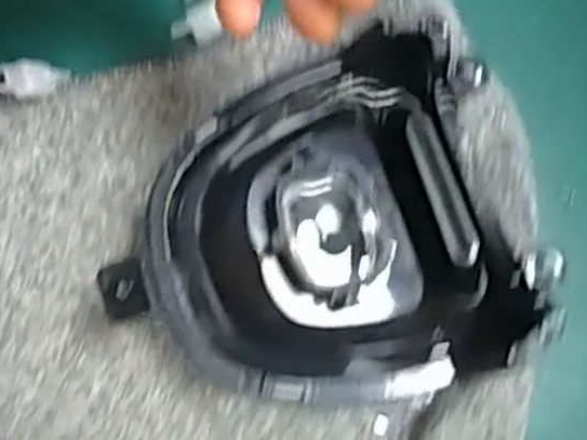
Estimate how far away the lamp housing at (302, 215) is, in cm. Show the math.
Endpoints: (98, 272), (563, 272)
Actual size ≈ 17.7 cm
Size in the image = 563 - 98 = 465 px
Focal length ≈ 820 px
Distance from the camera = focal length * actual size / size in the image = 820 * 17.7 / 465 = 31.2 cm
